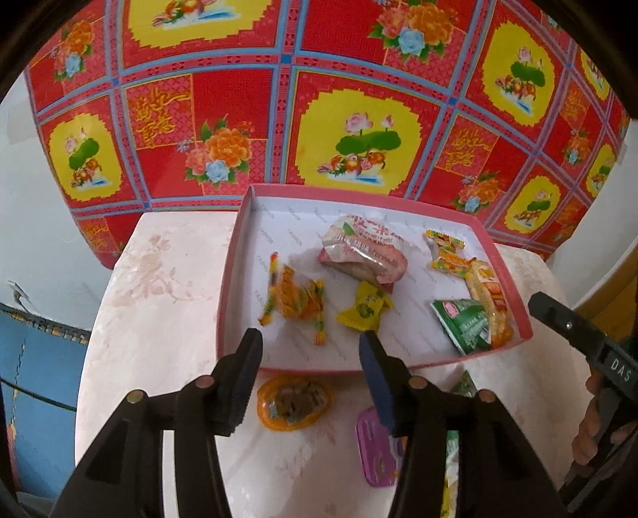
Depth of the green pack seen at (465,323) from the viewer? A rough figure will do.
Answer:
Roughly 16 centimeters from the viewpoint.
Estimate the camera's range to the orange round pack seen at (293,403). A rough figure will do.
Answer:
Maybe 13 centimeters.
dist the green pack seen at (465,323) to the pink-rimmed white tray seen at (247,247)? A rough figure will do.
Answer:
20 centimeters or so.
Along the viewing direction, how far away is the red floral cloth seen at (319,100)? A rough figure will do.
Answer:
The red floral cloth seen at (319,100) sits about 16 centimeters away.
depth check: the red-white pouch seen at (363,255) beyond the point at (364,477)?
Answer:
Yes.
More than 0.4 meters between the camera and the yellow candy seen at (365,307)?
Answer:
No.
